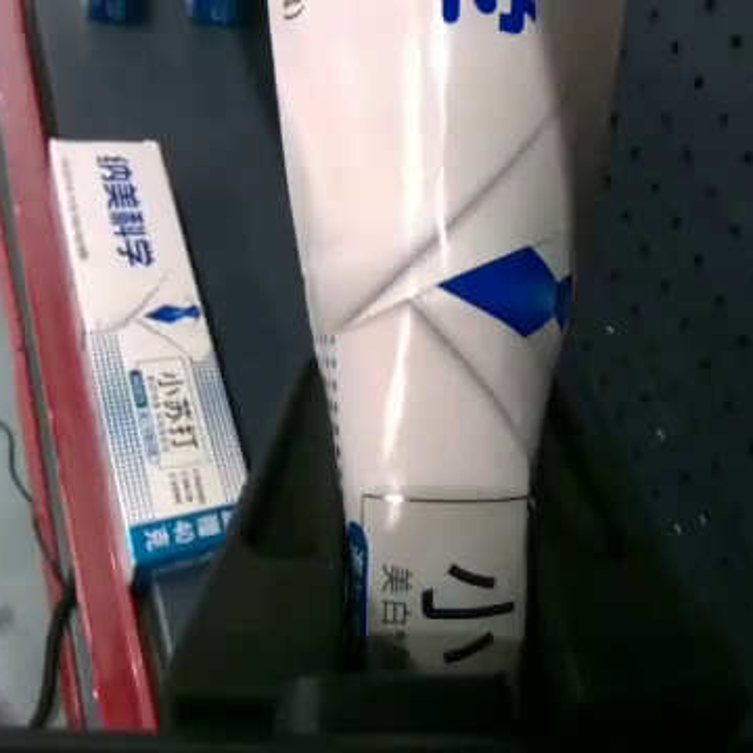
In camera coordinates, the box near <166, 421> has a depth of 31.0 cm.
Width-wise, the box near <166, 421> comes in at 5.6 cm.
